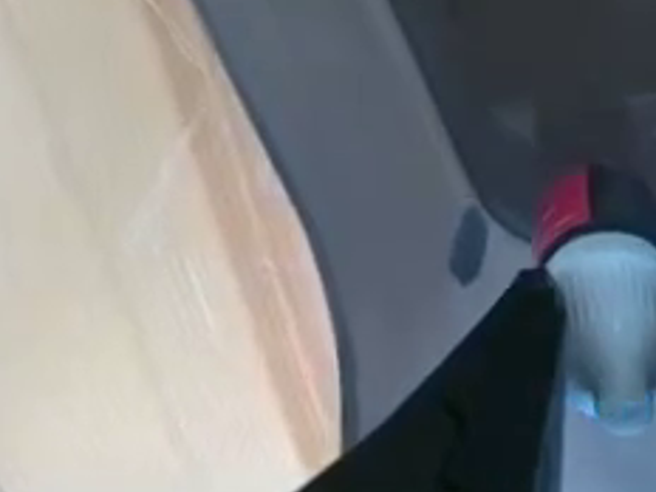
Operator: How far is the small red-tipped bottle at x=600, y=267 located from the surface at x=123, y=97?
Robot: Just about 9.4 cm.
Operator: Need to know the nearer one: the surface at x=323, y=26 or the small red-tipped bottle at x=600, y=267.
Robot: Pretty sure it's the small red-tipped bottle at x=600, y=267.
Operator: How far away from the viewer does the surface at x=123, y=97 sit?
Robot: 16.5 cm or so.
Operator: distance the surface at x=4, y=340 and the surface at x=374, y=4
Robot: 9.7 cm
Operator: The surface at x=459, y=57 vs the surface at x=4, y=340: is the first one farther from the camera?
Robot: no
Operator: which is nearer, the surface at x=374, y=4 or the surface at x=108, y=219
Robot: That's the surface at x=374, y=4.
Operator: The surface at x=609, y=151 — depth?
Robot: Estimated at 14.6 cm.
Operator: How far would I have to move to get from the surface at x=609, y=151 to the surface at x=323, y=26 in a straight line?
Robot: Best guess: 5.2 cm.
